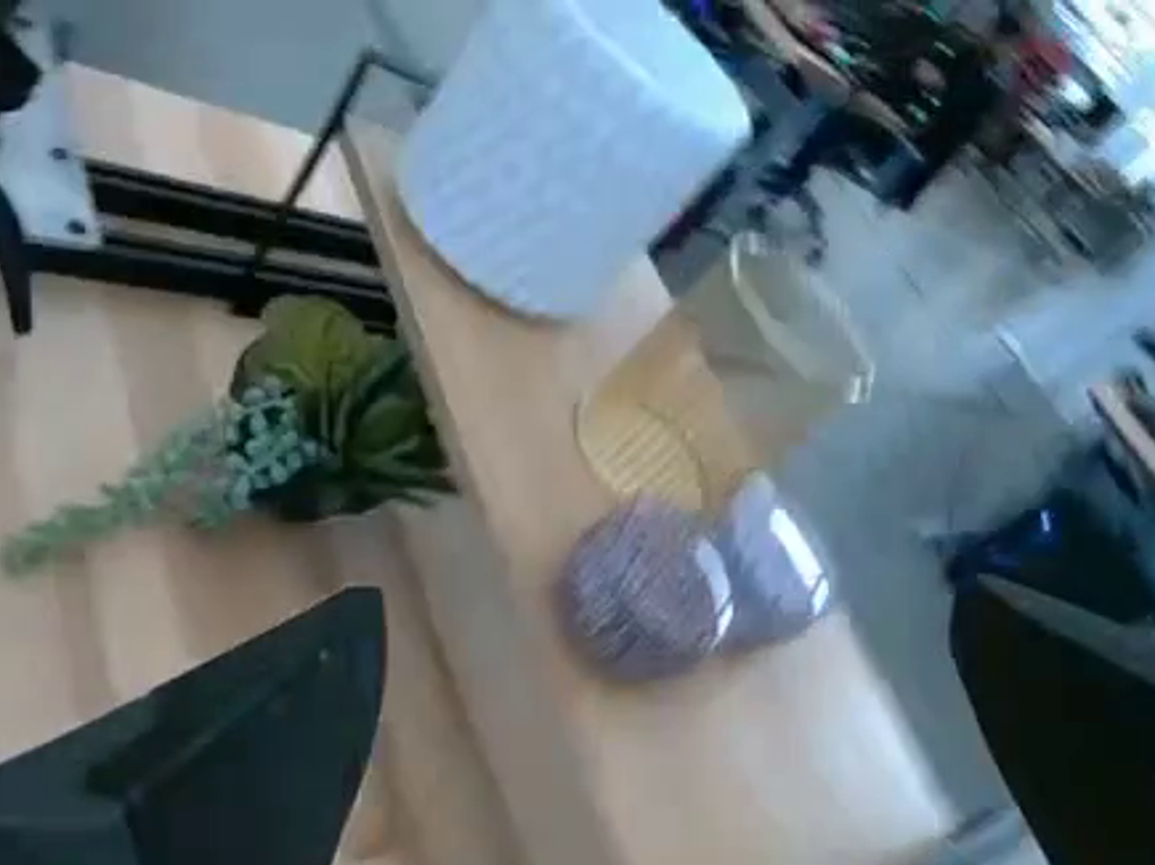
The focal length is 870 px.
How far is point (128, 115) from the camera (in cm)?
53.4
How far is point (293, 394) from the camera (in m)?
0.388
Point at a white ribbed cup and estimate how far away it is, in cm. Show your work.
Position in the image: (556, 144)
Opposite edges: (463, 51), (661, 231)
Size in pixels = sqrt((661 - 463)**2 + (231 - 51)**2) = 268 px
True size ~ 11.0 cm
Distance from the camera = focal length * true size / size in pixels = 870 * 11.0 / 268 = 35.7 cm
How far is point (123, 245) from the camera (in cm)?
45.0
